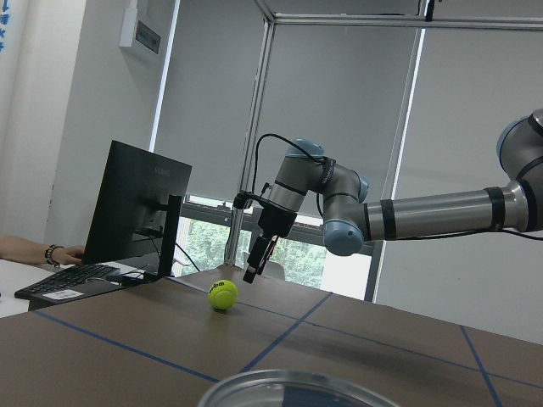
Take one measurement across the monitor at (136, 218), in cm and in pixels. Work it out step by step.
True span ~ 31.5 cm
Endpoints: (128, 258), (150, 152)
Span in the image = sqrt((150 - 128)**2 + (258 - 152)**2) = 108 px
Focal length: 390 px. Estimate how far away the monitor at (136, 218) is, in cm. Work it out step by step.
Depth = focal length * true span / span in the image = 390 * 31.5 / 108 = 113.8 cm
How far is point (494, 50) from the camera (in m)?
2.238
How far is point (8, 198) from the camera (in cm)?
208.6
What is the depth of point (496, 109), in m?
2.219
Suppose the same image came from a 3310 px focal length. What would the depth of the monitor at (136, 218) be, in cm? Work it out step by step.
Depth = focal length * true span / span in the image = 3310 * 31.5 / 108 = 965.4 cm
